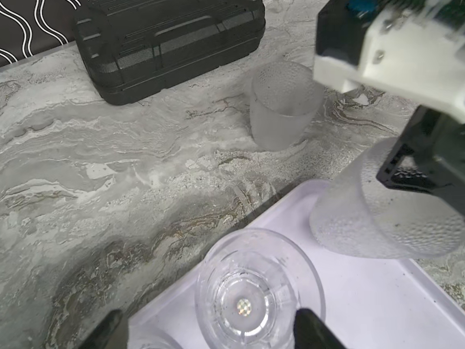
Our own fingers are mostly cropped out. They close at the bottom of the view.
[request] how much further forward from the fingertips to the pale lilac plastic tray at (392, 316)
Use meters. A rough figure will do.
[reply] 0.10 m
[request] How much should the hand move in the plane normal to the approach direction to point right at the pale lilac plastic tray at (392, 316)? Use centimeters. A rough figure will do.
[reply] 16 cm to the right, then 14 cm down
